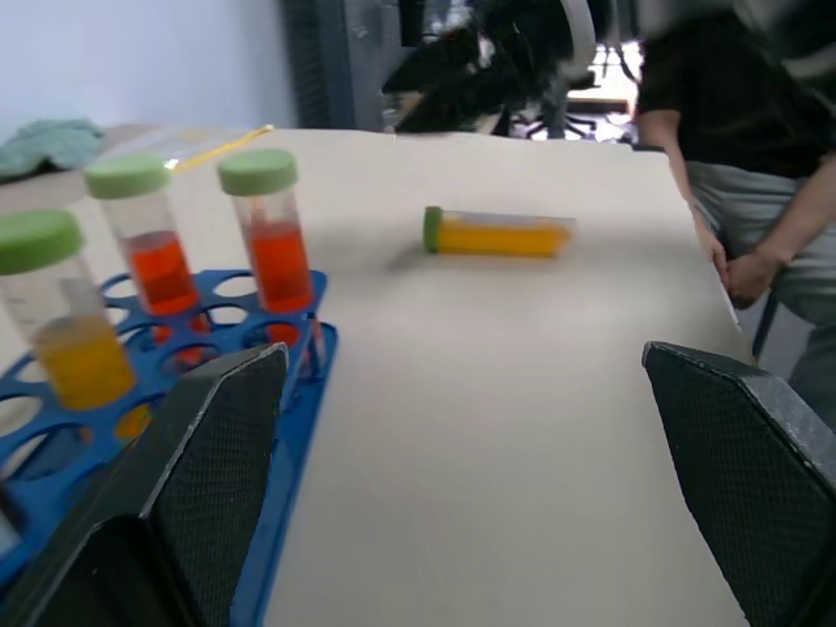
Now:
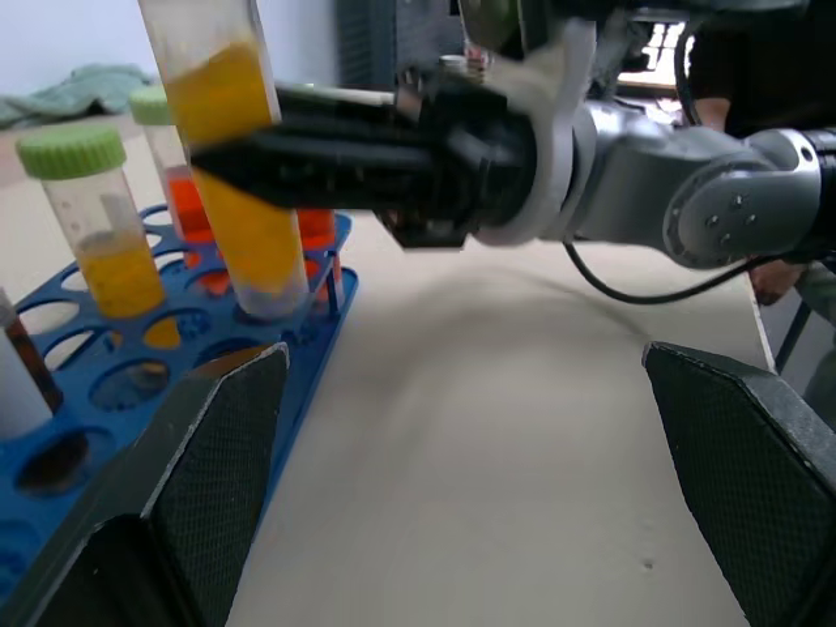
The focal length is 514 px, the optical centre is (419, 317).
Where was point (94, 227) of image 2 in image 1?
[51, 316]
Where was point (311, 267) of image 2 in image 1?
[291, 334]
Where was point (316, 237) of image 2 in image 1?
[294, 298]
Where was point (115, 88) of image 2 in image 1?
[66, 144]
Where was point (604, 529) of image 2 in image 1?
[626, 595]
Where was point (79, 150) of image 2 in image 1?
[33, 242]
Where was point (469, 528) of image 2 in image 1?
[486, 609]
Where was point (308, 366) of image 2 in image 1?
[296, 439]
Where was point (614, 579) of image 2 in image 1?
out of view
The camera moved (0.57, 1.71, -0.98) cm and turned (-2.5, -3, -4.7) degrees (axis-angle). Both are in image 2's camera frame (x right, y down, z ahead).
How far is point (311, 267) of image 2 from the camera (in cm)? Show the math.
In image 1: (291, 334)
Lens distortion: small
Corrected for the turn = (291, 334) rotated by (2.5, 3, 4.7) degrees = (319, 302)
Disparity in y = 302 - 267 = 35 px
Pixels from centre = 302 - 317 = -15 px
Depth = (focal length · move down - pixels from centre · move ahead) / disparity = (514 · 1.71 - (-15) · (-0.98)) / 35 = (878.94 - 14.7) / 35 = 864.24 / 35 = 24.7 cm
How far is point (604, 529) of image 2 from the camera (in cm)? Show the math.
In image 1: (626, 595)
Lens distortion: small
Corrected for the turn = (626, 595) rotated by (2.5, 3, 4.7) degrees = (630, 589)
Disparity in y = 589 - 529 = 60 px
Pixels from centre = 589 - 317 = 272 px
Depth = (focal length · move down - pixels from centre · move ahead) / disparity = (514 · 1.71 - 272 · (-0.98)) / 60 = (878.94 - (-266.56)) / 60 = 1145.5 / 60 = 19.1 cm
